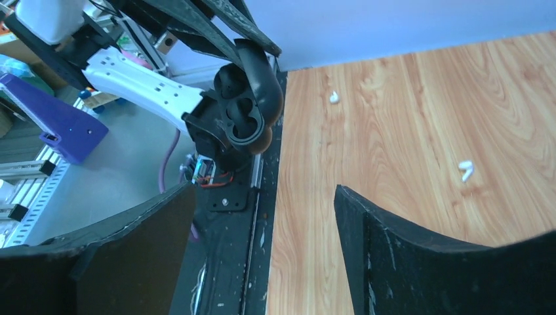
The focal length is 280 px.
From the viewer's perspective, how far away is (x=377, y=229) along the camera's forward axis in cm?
8.6

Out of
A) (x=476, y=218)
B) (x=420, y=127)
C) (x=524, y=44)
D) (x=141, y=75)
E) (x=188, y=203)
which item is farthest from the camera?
(x=524, y=44)

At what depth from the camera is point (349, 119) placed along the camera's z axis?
51.6 centimetres

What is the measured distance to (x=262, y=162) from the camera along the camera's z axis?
517 millimetres

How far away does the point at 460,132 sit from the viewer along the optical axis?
44.3 cm

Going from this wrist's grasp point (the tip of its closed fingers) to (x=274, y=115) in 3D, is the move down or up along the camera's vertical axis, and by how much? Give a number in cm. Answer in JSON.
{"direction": "up", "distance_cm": 3.8}

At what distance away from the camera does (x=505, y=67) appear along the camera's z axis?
493 mm

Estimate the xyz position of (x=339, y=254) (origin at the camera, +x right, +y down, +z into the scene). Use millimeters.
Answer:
(89, 134, 384)

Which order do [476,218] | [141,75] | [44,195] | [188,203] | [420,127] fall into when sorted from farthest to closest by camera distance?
[44,195] → [420,127] → [141,75] → [476,218] → [188,203]

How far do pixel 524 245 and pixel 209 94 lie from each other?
417 millimetres

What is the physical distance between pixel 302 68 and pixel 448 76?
0.320 metres

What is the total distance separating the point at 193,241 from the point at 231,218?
2.76 inches

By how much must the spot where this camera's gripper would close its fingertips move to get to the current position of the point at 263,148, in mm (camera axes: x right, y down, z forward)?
(-1, -22, 11)

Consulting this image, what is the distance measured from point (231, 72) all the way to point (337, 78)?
460 mm

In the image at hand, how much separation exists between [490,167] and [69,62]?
637 mm

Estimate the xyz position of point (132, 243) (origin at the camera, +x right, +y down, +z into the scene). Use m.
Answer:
(-0.043, 0.027, 0.084)

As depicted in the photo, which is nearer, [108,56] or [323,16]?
[108,56]

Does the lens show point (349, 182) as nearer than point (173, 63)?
Yes

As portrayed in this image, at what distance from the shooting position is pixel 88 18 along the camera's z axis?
430 millimetres

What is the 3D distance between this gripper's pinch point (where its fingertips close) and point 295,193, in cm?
31.2

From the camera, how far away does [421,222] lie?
38.0cm

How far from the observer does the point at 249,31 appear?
0.153 metres

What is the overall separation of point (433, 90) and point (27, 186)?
2.896 ft

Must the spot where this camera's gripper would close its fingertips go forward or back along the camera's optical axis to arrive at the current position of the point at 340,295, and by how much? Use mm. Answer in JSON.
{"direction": "forward", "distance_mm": 206}

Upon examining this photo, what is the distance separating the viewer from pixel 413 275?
64 millimetres

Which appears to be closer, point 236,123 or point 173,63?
point 236,123

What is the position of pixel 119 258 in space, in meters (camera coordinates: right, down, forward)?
(-0.043, 0.028, 0.077)
